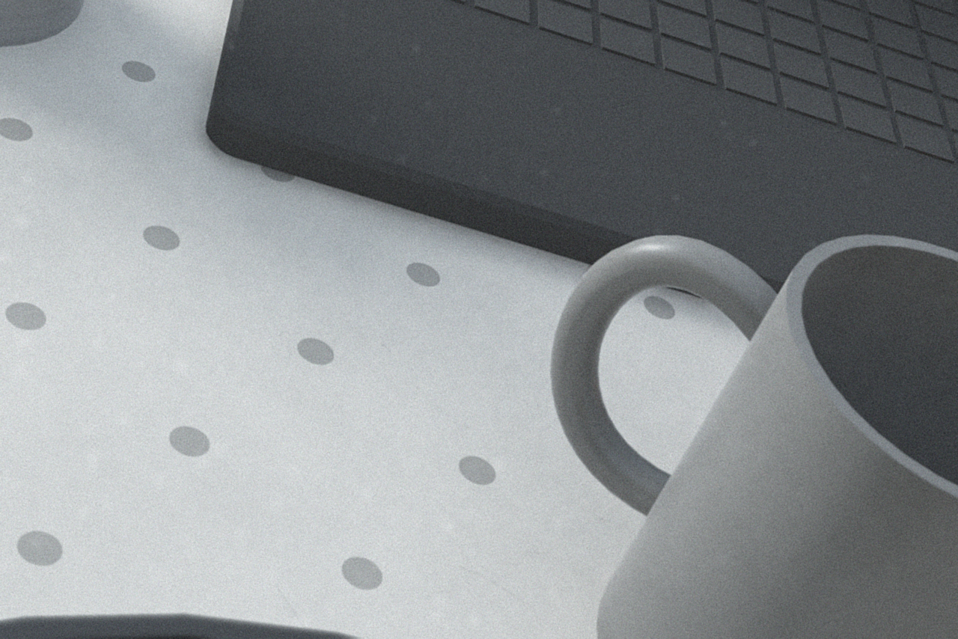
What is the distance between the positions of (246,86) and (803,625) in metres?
0.205

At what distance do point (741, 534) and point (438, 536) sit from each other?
75mm

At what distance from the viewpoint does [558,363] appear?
0.402m

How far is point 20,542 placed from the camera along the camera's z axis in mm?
367

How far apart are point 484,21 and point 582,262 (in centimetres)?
8.7

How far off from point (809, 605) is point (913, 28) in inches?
13.17

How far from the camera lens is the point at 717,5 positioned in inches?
23.65

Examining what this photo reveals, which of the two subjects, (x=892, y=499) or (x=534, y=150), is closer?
(x=892, y=499)

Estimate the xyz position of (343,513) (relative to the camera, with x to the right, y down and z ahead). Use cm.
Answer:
(-2.7, 3.9, 40.2)

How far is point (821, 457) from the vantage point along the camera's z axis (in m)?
0.339

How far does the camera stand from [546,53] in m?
0.545

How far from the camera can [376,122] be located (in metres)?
0.490

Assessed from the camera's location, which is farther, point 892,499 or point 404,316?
point 404,316

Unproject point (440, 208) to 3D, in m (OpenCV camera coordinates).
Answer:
(-0.009, -0.027, 0.485)

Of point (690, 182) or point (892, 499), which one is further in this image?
point (690, 182)

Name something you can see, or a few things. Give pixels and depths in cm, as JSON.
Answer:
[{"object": "mug", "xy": [786, 447], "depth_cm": 34.5}]

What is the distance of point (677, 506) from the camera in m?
0.377

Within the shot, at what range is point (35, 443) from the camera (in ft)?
1.269
